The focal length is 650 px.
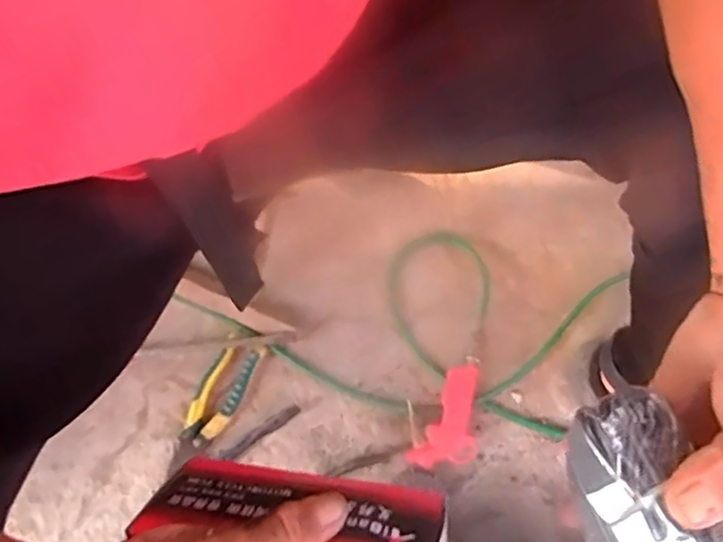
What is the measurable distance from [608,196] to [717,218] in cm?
55.3

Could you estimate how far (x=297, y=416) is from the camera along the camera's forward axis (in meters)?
0.77

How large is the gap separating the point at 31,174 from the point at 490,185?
65.2cm

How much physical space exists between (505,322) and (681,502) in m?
0.57

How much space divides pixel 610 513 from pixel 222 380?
560mm

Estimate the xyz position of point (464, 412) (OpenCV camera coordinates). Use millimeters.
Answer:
(119, 163, 753)

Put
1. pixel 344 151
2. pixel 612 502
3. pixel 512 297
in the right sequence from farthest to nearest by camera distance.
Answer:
1. pixel 512 297
2. pixel 344 151
3. pixel 612 502

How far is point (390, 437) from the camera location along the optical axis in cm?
75.3

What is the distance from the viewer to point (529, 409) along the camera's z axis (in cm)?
76.7

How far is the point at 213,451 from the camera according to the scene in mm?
741

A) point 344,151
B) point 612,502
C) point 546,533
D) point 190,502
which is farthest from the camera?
point 546,533

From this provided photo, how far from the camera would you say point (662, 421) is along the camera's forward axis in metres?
0.28

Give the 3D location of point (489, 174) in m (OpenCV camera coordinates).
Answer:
(0.177, -0.134, 0.902)

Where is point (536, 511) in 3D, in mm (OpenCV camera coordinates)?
(198, 272, 739)

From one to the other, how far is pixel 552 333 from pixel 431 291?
15.6 centimetres

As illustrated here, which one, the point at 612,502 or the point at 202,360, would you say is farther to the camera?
the point at 202,360

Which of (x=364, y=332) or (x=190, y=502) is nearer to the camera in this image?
(x=190, y=502)

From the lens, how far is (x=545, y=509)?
0.74 m

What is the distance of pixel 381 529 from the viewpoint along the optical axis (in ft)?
1.04

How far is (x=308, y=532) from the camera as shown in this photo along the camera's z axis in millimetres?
298

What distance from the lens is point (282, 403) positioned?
777 mm

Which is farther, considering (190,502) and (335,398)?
(335,398)

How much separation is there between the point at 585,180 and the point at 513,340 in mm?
243
